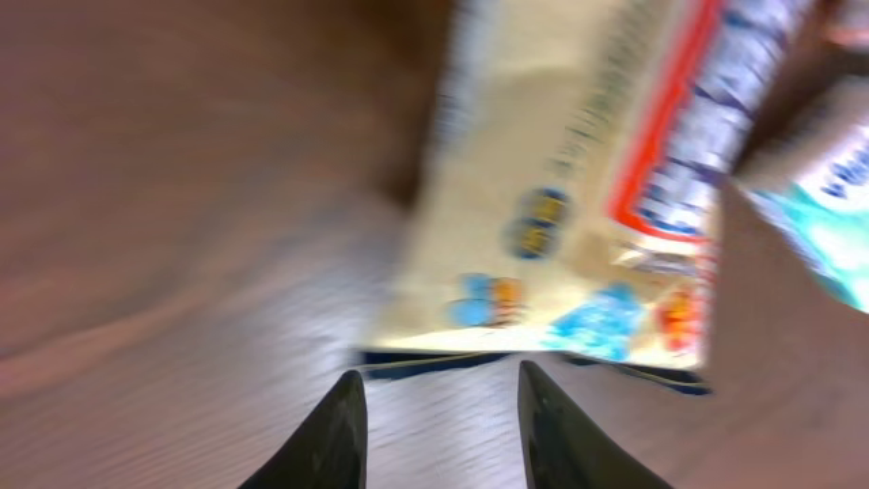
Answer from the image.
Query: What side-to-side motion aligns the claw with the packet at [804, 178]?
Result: 4.8 inches to the right, more or less.
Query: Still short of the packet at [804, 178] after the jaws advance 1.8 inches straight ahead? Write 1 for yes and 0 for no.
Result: 1
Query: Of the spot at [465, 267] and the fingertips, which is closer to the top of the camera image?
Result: The spot at [465, 267] is nearer the top of the camera image than the fingertips.
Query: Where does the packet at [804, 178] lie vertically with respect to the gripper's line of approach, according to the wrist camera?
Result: Around 1.2 inches up, I think.
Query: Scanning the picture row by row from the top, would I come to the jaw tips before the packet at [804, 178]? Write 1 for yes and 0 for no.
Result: 0.
